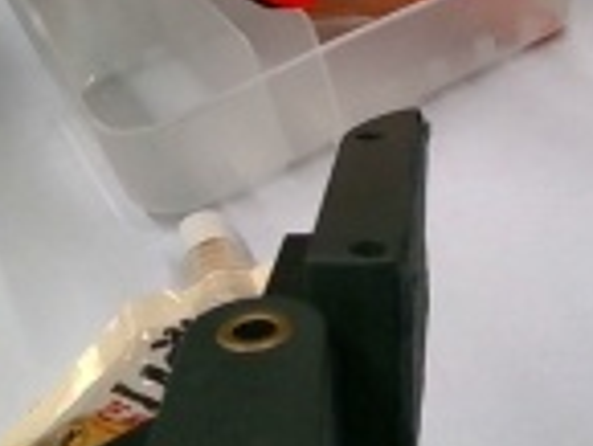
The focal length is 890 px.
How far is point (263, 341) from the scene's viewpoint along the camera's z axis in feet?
0.237

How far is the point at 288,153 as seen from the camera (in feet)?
1.171

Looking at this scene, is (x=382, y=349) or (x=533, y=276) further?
(x=533, y=276)

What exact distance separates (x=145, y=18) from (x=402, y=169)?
36.9cm

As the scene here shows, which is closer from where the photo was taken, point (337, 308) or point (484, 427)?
point (337, 308)

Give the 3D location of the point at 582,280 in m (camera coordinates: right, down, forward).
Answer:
(0.095, 0.020, 0.289)

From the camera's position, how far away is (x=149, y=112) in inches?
16.40

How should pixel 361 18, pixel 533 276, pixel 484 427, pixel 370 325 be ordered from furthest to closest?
pixel 361 18 > pixel 533 276 > pixel 484 427 > pixel 370 325

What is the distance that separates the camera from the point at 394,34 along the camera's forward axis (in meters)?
0.343

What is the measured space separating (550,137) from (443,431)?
0.454 feet

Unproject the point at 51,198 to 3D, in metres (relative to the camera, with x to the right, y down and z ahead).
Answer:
(-0.097, -0.011, 0.387)

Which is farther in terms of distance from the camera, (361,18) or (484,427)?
(361,18)

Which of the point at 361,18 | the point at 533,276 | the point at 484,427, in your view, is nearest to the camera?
the point at 484,427

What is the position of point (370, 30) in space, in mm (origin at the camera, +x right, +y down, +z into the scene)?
(28, -73, 335)

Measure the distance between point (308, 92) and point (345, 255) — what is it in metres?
0.271

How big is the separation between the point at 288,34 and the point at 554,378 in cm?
16.7

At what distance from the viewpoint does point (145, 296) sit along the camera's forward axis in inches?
12.47

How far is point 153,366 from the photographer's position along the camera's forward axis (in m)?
0.298

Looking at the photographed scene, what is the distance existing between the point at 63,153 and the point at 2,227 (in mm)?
46

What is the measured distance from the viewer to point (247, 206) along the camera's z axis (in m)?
0.355

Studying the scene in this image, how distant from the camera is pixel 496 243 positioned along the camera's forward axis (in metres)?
0.311

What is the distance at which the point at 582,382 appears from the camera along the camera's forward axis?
26.3 cm
